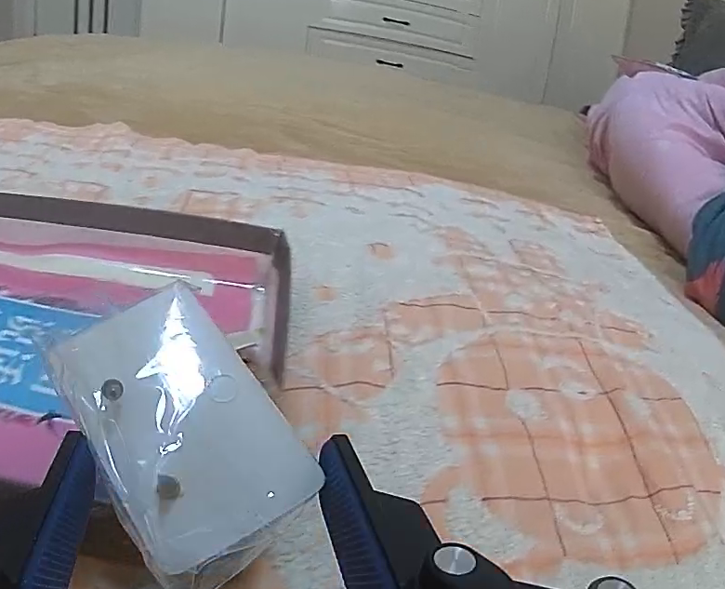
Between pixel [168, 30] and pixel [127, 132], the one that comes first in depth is pixel [127, 132].
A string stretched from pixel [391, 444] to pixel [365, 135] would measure 61.6 centimetres.
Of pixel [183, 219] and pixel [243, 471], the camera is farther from pixel [183, 219].
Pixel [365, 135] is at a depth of 80.4 centimetres.
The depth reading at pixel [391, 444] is 26.4 centimetres.
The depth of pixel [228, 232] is 35.6 centimetres.
